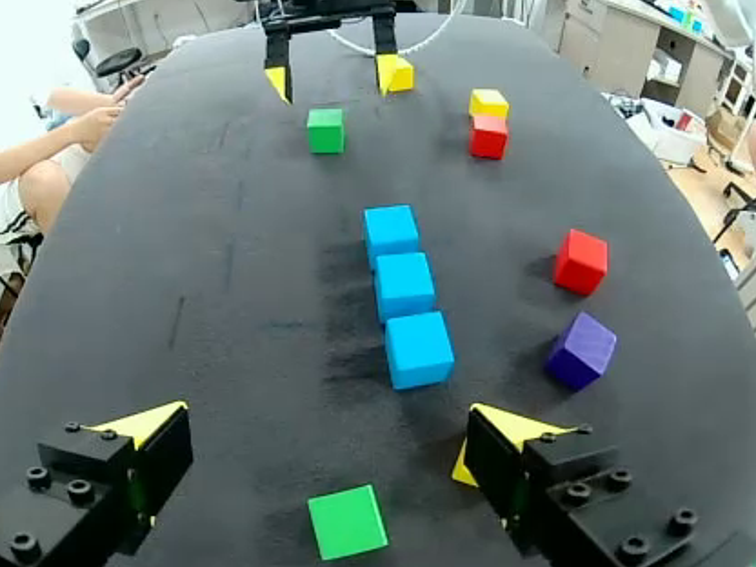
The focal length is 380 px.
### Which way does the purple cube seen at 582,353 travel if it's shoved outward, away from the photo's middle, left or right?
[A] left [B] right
[B]

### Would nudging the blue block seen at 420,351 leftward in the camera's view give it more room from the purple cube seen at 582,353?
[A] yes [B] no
[A]

